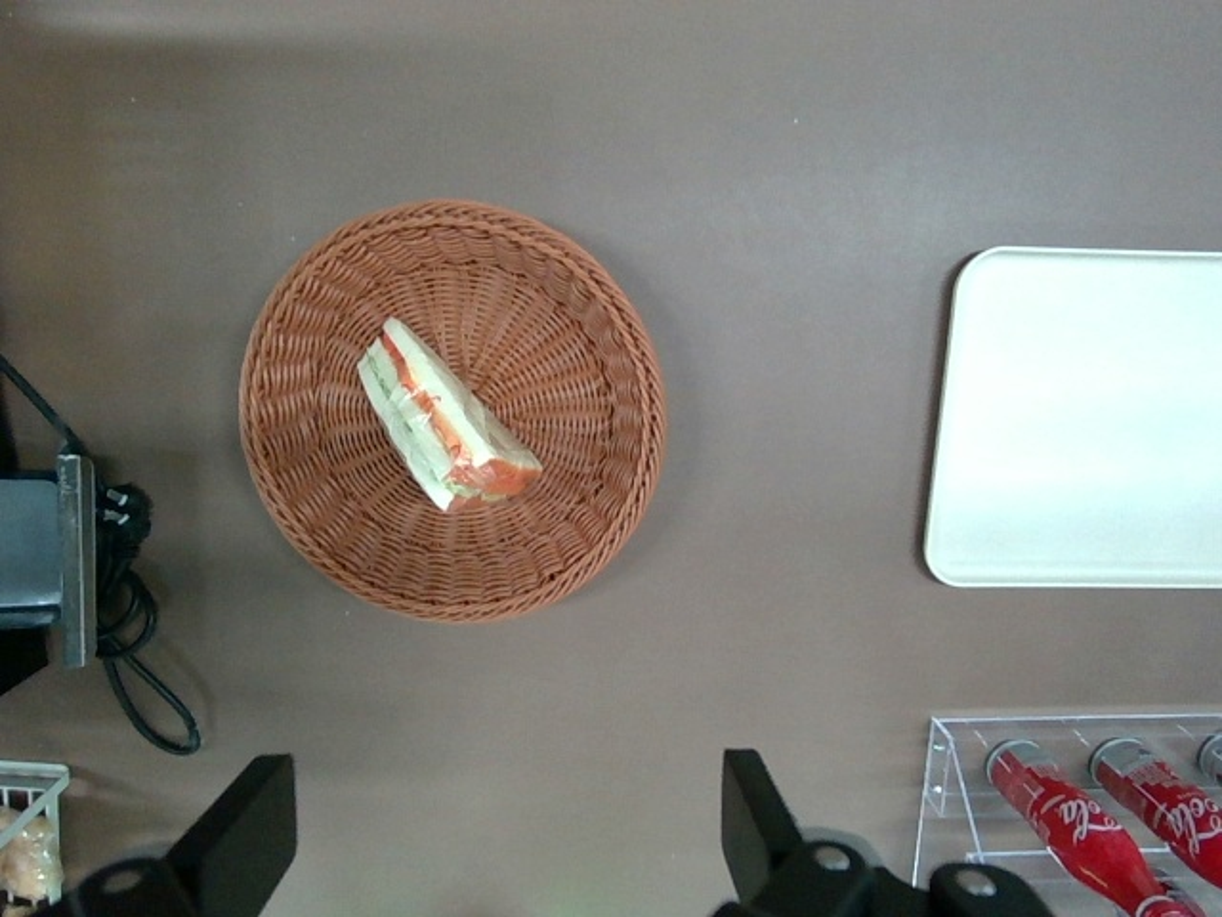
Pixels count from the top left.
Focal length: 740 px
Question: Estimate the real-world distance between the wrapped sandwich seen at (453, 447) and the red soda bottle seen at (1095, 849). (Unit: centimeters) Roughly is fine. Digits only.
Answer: 50

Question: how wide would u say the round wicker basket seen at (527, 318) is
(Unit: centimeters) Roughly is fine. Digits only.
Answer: 29

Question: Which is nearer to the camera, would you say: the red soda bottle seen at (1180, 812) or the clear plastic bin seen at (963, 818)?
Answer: red soda bottle

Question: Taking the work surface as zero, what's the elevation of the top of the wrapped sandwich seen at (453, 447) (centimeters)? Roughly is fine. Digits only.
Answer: 10

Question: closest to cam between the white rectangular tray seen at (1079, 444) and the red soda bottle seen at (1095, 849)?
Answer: red soda bottle

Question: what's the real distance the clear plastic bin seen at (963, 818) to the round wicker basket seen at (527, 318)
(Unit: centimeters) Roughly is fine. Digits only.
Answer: 56

